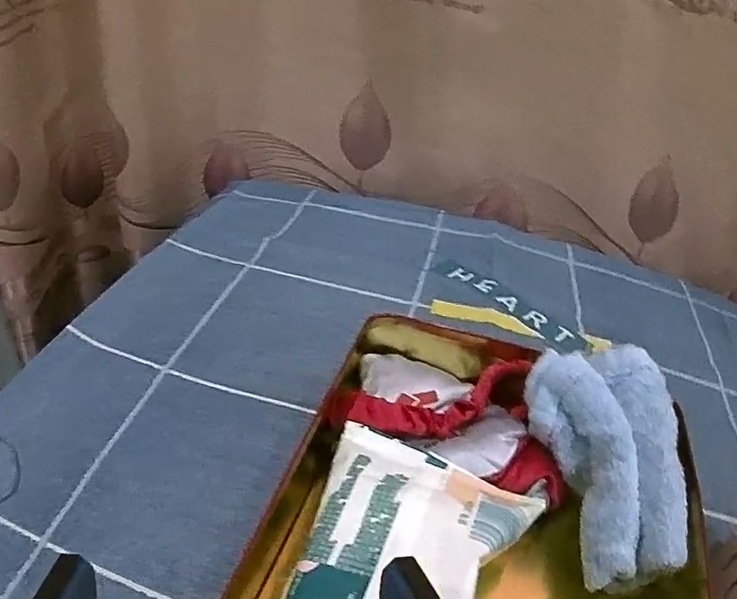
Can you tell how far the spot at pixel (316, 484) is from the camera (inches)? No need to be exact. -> It's roughly 8 inches from the lens.
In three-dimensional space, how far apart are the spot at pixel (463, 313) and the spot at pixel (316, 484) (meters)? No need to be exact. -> Best guess: 0.20 meters.
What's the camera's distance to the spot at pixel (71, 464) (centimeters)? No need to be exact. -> Around 23 centimeters.
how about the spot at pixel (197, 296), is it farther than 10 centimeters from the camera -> yes
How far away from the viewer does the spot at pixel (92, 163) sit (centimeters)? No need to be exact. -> Around 59 centimeters.
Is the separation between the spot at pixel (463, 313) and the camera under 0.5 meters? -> yes
